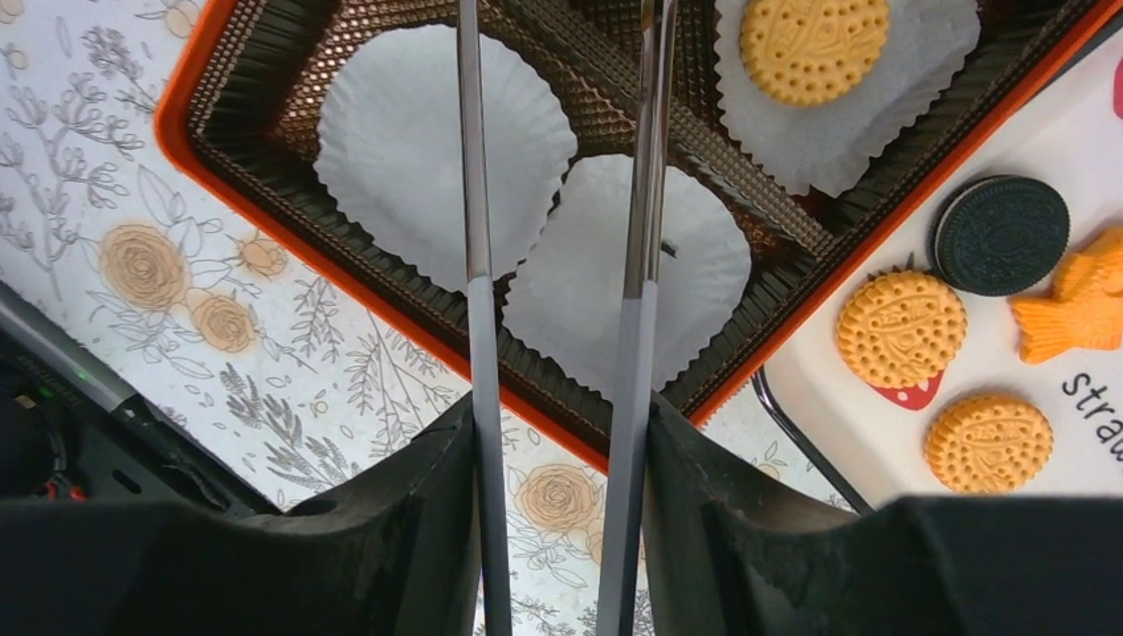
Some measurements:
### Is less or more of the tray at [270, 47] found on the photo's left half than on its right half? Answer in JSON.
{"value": "more"}

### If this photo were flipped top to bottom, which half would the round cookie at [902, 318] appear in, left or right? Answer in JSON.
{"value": "right"}

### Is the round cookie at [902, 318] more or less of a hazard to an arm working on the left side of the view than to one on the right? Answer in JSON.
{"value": "less"}

